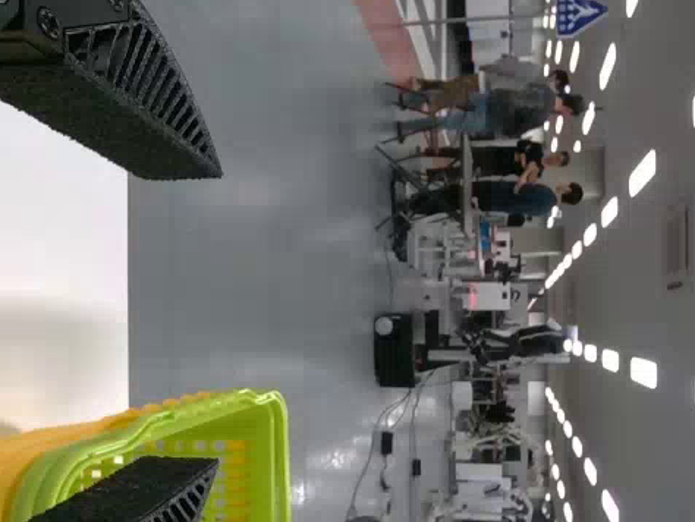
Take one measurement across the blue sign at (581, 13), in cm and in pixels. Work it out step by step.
Physical span ~ 45.2 cm
Edge pixels: (557, 13), (606, 13)
Span in pixels = 606 - 557 = 49 px
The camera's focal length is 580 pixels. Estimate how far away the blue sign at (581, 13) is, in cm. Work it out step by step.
Depth = focal length * physical span / span in pixels = 580 * 45.2 / 49 = 535.0 cm
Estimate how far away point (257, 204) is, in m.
2.639
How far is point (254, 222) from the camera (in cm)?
259.7
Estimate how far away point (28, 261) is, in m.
0.487
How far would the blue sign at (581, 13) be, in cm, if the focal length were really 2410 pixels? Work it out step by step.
Depth = focal length * physical span / span in pixels = 2410 * 45.2 / 49 = 2223.1 cm
